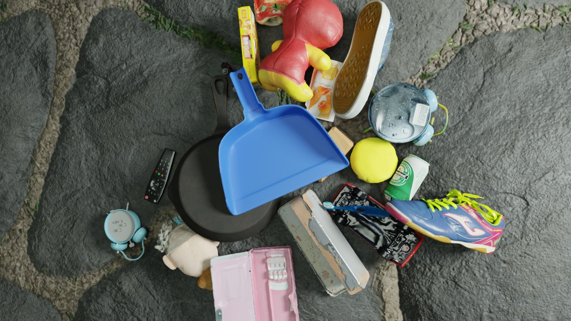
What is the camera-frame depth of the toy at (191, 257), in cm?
86.3
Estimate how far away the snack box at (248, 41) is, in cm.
84.7
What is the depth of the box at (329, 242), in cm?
81.4
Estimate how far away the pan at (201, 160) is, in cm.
84.5
